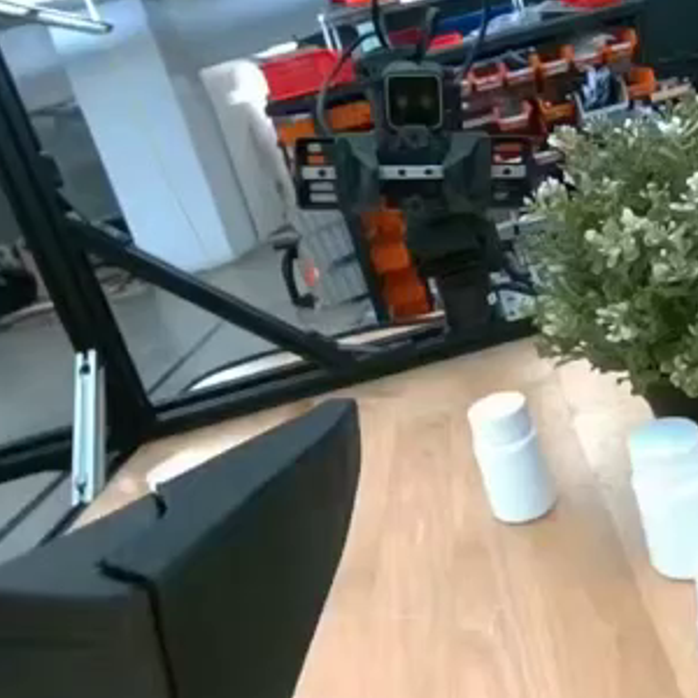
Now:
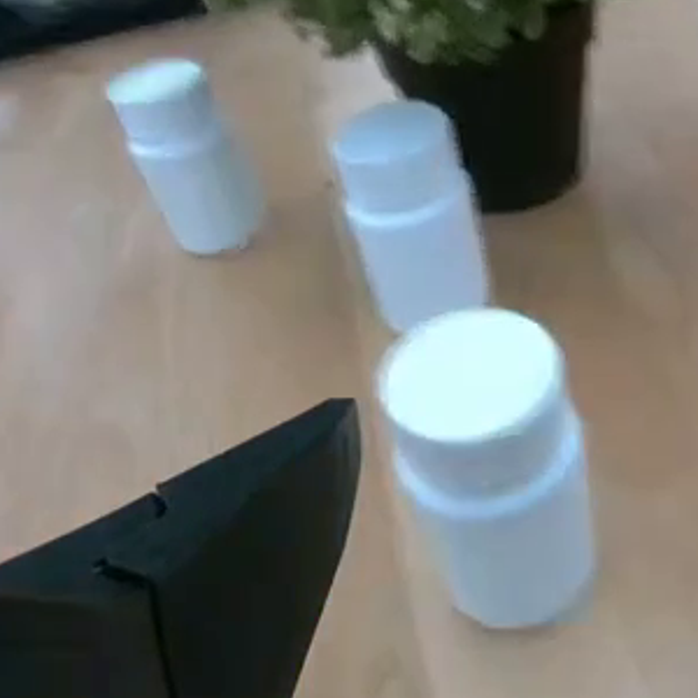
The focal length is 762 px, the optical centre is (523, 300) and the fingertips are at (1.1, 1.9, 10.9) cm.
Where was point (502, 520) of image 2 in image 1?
out of view
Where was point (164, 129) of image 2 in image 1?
[503, 436]
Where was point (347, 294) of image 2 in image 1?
[622, 550]
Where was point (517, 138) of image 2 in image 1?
out of view
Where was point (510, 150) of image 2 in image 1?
out of view
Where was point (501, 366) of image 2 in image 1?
out of view
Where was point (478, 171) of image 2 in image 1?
out of view
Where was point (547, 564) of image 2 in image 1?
out of view
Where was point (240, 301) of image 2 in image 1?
[546, 553]
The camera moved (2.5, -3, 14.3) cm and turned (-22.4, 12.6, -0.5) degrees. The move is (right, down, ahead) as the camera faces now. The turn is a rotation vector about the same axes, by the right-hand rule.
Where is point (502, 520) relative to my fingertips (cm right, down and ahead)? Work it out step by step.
In image 1: out of view, so can't triangulate
Depth ≈ 14.9 cm
Right of the camera = (x - centre x) · depth / focal length = (502 - 523) · 14.9 / 762 = -0.4 cm
Down from the camera = (y - centre y) · depth / focal length = (520 - 300) · 14.9 / 762 = 4.3 cm
From the fingertips = (right, down, depth) - fingertips = (-0.4, 4.3, 14.9) - (1.1, 1.9, 10.9) = (-1.5, 2.4, 4.0) cm
Between the fingers? no
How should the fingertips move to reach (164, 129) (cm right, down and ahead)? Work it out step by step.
In image 1: (503, 436)
Lens distortion: small
Without the rotation = (503, 436) rotated by (22.4, -12.6, 0.5) degrees = (329, 131)
Shift in x = 329 - 164 = 165 px
Pixels from centre = 329 - 523 = -194 px
Depth = (focal length · move right - pixels from centre · move ahead) / shift = (762 · 2.5 - (-194) · 14.3) / 165 = (1905 - (-2774.2)) / 165 = 4679.2 / 165 = 28.4 cm
Right of the camera ≈ -13.5 cm
Down from the camera ≈ -6.4 cm
From the fingertips = (right, down, depth) - fingertips = (-13.5, -6.4, 28.4) - (1.1, 1.9, 10.9) = (-14.6, -8.3, 17.5) cm
Between the fingers? no
